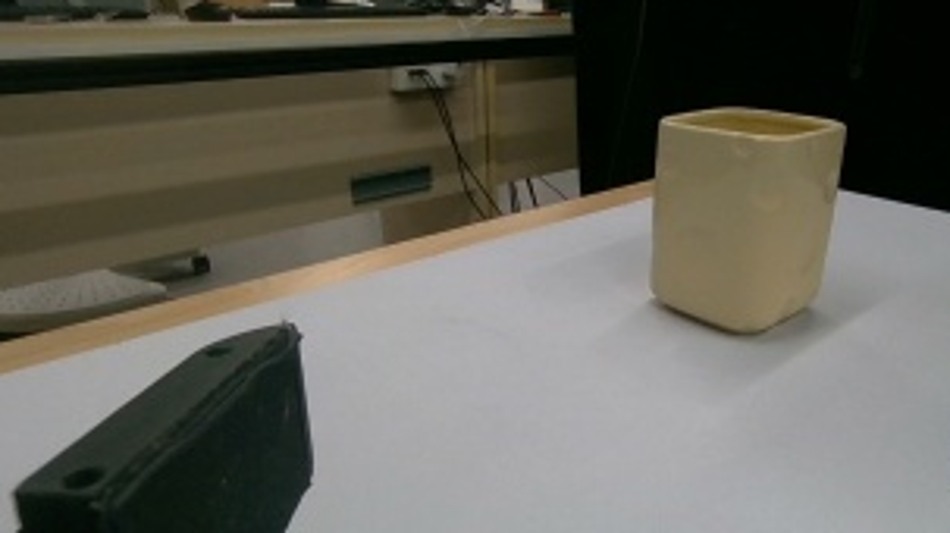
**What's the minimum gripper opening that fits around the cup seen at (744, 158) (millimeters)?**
Approximately 98 mm.

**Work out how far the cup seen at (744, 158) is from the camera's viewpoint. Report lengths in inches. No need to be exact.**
Close to 13 in.

